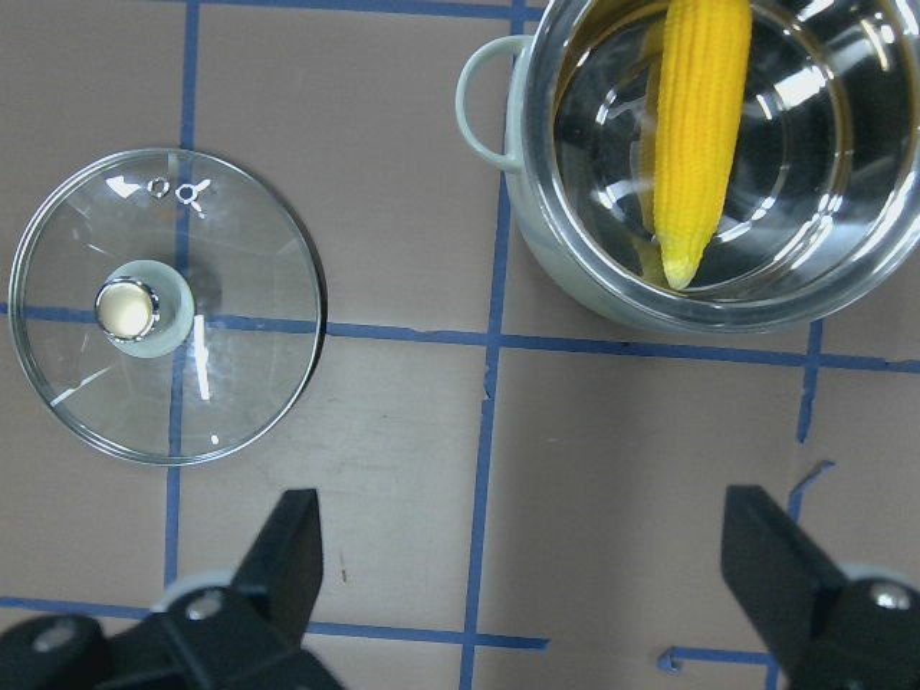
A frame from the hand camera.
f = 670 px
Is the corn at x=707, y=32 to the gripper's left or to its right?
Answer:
Right!
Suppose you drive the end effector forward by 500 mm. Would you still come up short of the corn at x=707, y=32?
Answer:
No.
